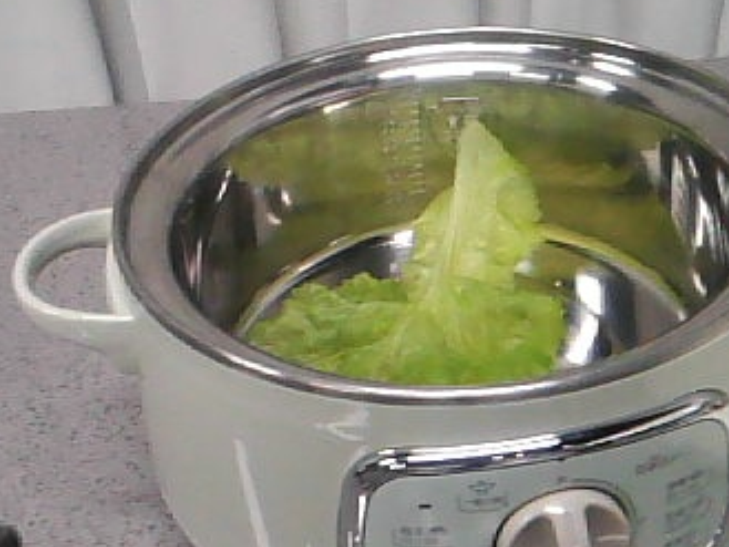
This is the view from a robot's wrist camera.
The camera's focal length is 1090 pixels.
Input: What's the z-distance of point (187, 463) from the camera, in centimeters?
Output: The depth is 35.2 cm.
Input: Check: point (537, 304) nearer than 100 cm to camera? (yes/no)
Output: yes
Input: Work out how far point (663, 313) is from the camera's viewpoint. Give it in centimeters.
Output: Close to 43.7 cm.
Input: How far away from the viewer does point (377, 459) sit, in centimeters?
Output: That's 30.0 cm.
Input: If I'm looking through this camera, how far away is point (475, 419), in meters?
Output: I'd estimate 0.293 m.
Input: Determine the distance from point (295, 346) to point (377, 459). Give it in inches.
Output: Just about 5.2 in.
